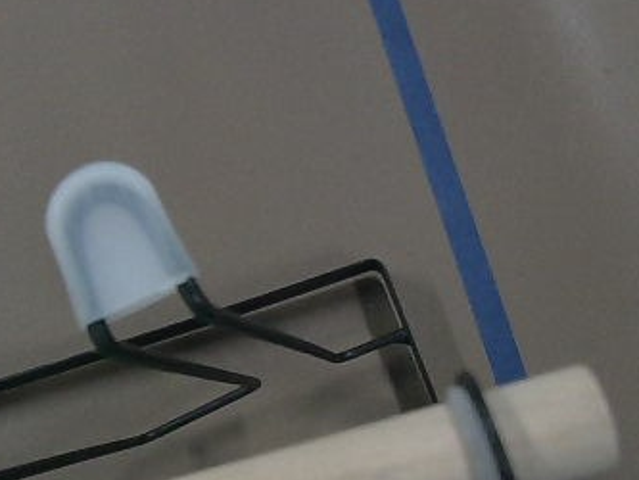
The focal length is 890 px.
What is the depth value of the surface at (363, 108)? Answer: 31.7 cm
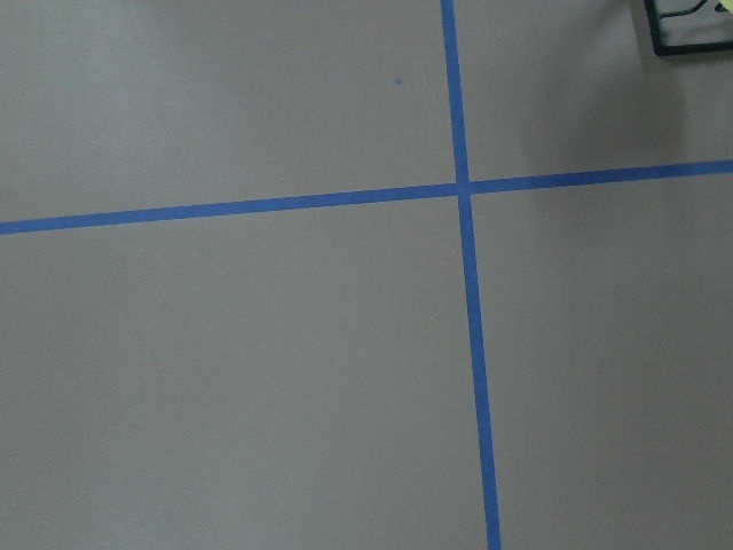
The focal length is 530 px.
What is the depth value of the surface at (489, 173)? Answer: 41.8 cm
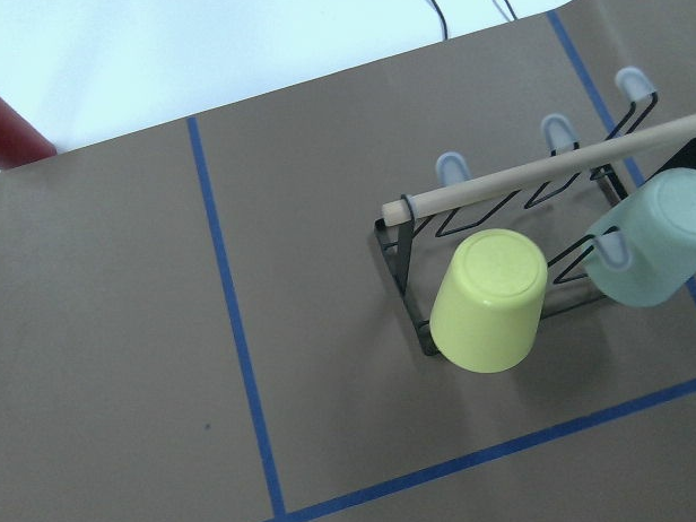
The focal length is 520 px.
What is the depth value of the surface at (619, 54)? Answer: 54.3 cm
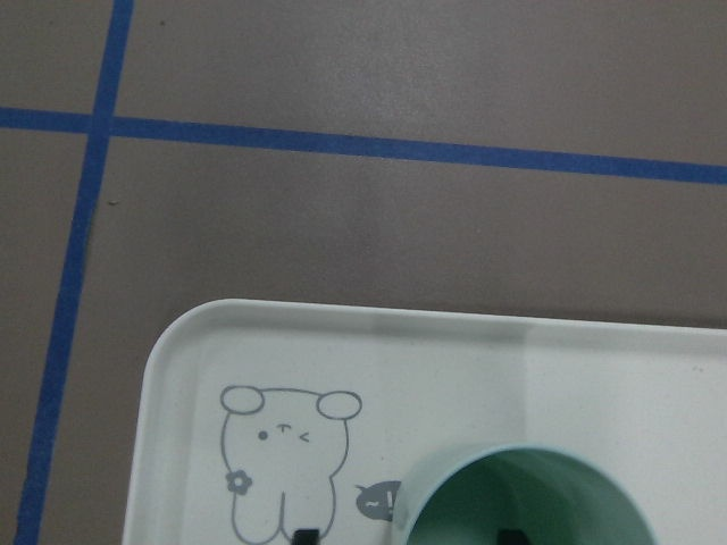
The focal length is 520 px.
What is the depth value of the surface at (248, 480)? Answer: 21.6 cm
